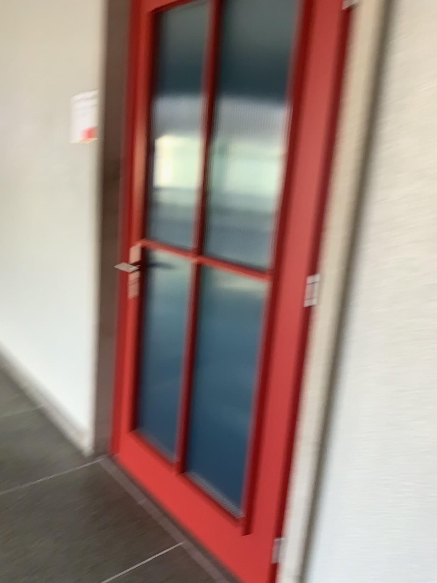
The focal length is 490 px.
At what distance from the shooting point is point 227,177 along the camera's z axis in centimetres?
169

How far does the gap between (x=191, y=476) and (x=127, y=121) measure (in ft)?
4.92

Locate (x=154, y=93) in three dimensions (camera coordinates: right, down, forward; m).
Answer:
(-0.27, -0.80, 2.00)

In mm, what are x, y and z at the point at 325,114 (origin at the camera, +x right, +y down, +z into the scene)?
(288, -478, 1323)

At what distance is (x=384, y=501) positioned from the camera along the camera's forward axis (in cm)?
121

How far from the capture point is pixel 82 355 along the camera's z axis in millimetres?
2516

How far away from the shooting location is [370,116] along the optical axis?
113cm

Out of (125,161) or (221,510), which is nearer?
(221,510)

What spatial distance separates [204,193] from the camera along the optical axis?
1.72 meters

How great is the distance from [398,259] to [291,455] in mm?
743

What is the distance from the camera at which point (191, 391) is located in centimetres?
191

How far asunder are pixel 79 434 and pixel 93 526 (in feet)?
2.15

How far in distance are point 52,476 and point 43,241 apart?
129cm

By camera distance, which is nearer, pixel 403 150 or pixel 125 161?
pixel 403 150

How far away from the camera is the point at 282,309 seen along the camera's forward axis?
58.3 inches

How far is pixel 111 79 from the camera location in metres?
2.06

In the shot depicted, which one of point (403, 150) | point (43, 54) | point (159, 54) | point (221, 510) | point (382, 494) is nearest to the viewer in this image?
point (403, 150)

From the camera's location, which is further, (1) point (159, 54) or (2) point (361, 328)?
(1) point (159, 54)

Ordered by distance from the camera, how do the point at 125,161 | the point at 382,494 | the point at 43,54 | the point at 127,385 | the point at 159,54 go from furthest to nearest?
the point at 43,54, the point at 127,385, the point at 125,161, the point at 159,54, the point at 382,494

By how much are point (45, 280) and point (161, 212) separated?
97 cm

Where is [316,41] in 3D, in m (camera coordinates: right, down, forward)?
(0.26, -0.67, 1.31)

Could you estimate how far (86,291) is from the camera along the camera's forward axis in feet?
7.91

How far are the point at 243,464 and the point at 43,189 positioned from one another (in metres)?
1.90
